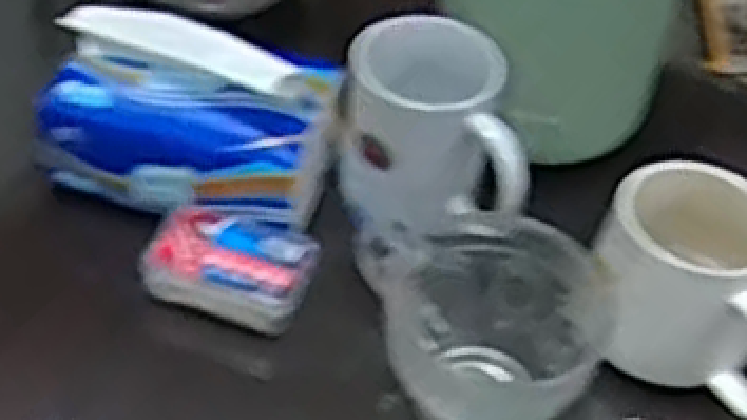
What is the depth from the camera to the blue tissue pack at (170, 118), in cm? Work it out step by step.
Edges: (39, 92), (327, 165)
Actual span across the line of sight ≈ 17.2 cm
Span in pixels = √((327 − 39)² + (165 − 92)²) = 297 px
Focal length ≈ 1310 px
Depth = focal length × actual span ÷ span in pixels = 1310 × 17.2 ÷ 297 = 75.9 cm
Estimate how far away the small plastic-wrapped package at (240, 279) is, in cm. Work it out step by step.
Edges: (148, 242), (305, 294)
Actual span across the line of sight ≈ 9.1 cm
Span in pixels = √((305 − 148)² + (294 − 242)²) = 165 px
Depth = focal length × actual span ÷ span in pixels = 1310 × 9.1 ÷ 165 = 72.2 cm
